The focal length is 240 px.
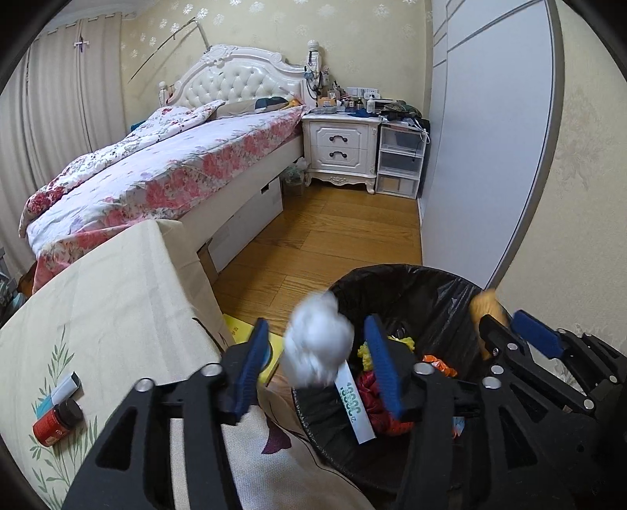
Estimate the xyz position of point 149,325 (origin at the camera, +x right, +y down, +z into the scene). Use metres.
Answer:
(-0.138, 0.051, 0.159)

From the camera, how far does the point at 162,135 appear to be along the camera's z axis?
3.742ft

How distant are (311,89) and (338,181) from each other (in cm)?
81.4

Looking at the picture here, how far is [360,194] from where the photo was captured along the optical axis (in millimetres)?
1665

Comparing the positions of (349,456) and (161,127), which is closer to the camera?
(349,456)

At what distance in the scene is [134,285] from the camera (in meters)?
0.193

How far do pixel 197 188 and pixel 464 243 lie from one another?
0.885 m

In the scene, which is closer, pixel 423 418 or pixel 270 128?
pixel 423 418

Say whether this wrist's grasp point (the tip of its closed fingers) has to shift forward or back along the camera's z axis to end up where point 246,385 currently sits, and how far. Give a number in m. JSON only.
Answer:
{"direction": "back", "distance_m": 0.056}

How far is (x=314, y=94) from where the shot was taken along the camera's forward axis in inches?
61.62

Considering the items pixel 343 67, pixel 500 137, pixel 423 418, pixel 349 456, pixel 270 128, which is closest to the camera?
pixel 423 418

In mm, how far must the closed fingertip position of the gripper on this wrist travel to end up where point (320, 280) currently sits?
933

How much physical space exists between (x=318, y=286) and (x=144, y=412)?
99.2cm

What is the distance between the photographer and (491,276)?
1.211ft

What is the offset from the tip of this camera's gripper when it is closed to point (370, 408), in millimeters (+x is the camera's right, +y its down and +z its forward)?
(51, 102, 63)

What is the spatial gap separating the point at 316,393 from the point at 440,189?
1037 mm

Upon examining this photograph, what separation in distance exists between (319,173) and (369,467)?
173.1cm

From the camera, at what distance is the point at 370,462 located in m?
0.152

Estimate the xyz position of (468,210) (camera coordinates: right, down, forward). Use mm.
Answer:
(419, -148, 562)

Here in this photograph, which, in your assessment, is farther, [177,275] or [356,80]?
[356,80]

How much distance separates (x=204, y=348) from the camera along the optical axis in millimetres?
148

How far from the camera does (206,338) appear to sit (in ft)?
0.510

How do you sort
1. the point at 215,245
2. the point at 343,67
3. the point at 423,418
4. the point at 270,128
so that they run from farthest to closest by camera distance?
the point at 343,67 > the point at 270,128 > the point at 215,245 > the point at 423,418

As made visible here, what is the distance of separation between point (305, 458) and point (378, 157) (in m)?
1.712

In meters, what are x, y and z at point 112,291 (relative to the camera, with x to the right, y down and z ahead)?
(-0.219, 0.029, 0.187)

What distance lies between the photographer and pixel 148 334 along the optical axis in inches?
6.01

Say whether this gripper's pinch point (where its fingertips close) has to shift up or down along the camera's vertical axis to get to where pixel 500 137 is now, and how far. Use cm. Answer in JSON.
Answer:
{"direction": "up", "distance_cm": 30.1}
